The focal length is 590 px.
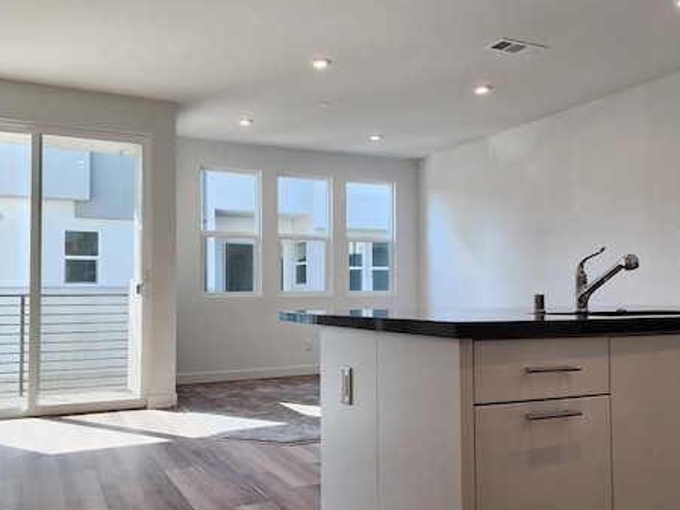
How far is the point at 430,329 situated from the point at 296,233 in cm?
585

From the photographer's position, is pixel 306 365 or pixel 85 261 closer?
pixel 85 261

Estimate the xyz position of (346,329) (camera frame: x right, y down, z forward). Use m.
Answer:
(0.02, 0.24, 1.87)

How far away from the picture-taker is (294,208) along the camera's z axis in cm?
723

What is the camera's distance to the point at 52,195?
500cm

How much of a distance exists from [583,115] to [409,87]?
5.60ft

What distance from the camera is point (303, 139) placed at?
675 centimetres

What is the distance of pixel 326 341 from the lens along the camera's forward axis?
2.01 m

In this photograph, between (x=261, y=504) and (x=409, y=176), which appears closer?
(x=261, y=504)

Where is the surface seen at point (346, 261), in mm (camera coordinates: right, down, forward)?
(78, 82, 7409)

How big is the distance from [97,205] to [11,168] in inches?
28.0

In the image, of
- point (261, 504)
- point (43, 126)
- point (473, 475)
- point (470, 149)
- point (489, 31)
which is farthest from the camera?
point (470, 149)

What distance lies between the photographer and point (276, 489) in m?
2.97

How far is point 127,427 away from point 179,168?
10.2 feet

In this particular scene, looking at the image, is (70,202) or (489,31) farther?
(70,202)

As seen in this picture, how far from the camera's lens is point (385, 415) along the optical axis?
1645 mm

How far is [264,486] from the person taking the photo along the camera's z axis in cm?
301

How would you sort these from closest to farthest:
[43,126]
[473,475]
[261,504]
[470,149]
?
[473,475] < [261,504] < [43,126] < [470,149]

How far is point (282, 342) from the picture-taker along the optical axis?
6948 millimetres

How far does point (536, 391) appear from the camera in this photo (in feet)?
4.72

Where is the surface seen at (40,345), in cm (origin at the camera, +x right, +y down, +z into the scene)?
(-246, 75, 484)

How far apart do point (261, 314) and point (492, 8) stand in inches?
172

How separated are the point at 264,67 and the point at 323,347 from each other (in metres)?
3.02
